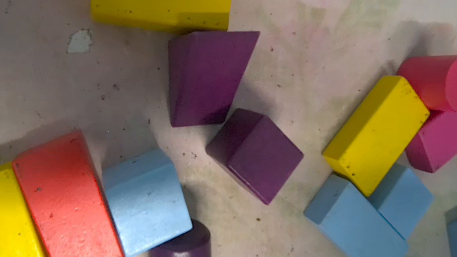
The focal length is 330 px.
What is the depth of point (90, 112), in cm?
15.4
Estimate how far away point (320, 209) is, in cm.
18.1
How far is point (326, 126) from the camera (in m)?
0.190
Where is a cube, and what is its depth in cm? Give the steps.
Location: (251, 148)
Edges: (235, 178), (276, 126)
Span in pixels = sqrt((276 - 235)**2 + (178 - 126)**2) = 66 px
Physical span ~ 2.8 cm
Depth = focal length * physical span / span in pixels = 330 * 2.8 / 66 = 14.0 cm
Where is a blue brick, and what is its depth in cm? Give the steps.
Location: (341, 210)
Edges: (339, 248), (376, 210)
Span in pixels = sqrt((376 - 339)**2 + (248 - 210)**2) = 53 px
Physical span ~ 2.9 cm
Depth = focal length * physical span / span in pixels = 330 * 2.9 / 53 = 18.1 cm
